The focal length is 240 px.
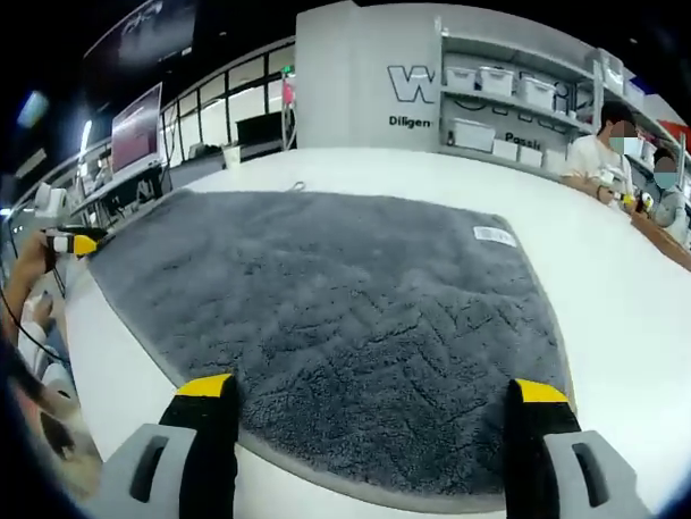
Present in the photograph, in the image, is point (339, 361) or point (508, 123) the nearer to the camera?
point (339, 361)

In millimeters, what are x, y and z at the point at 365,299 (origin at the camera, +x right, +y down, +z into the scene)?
(14, 27, 162)

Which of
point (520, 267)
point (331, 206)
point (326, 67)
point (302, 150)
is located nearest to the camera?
point (520, 267)

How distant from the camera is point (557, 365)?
0.094 m

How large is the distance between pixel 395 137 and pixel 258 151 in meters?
1.561

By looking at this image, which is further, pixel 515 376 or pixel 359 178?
pixel 359 178

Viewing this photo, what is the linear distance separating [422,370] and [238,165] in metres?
0.974

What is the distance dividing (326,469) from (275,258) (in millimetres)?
179

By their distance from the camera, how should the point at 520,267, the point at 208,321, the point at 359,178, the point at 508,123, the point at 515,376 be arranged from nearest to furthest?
the point at 515,376 → the point at 208,321 → the point at 520,267 → the point at 359,178 → the point at 508,123

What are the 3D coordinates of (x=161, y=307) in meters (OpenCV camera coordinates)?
(-0.164, 0.039, 0.164)

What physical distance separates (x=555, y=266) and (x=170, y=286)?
411 mm

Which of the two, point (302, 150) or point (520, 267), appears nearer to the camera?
point (520, 267)

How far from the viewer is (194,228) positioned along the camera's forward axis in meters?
0.302

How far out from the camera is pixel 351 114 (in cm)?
242.8

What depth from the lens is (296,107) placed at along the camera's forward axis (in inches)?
96.15

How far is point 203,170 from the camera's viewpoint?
2048mm

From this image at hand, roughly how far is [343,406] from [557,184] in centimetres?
114.3

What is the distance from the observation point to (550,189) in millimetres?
570

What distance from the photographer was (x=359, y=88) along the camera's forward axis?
7.357 ft

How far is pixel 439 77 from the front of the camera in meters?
1.883

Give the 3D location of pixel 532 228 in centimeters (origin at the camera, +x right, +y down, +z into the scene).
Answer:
(28.0, -5.1, 28.1)

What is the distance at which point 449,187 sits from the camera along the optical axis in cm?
44.2

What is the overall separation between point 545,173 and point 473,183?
1947mm
